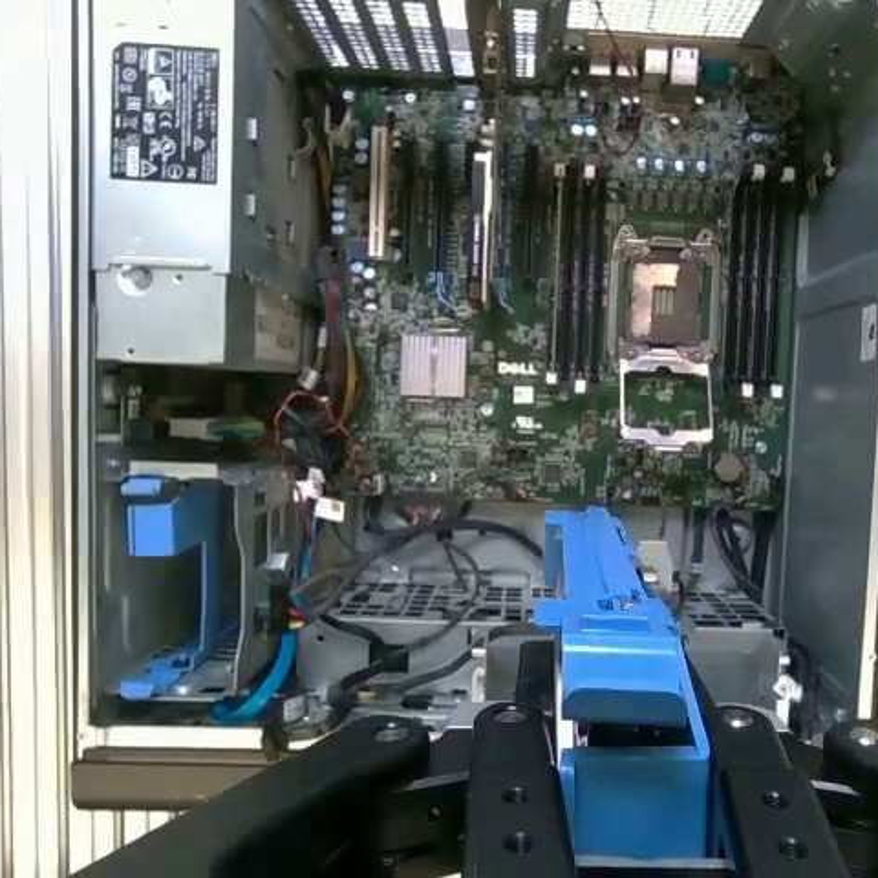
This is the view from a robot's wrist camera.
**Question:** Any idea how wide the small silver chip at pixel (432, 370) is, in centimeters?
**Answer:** Roughly 4.4 centimeters.

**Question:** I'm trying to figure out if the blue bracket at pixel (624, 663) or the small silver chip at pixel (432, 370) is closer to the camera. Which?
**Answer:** The blue bracket is nearer.

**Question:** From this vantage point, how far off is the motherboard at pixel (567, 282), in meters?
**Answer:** About 0.505 meters from the camera.

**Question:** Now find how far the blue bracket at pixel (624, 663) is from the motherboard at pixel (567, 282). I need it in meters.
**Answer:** My estimate is 0.415 meters.

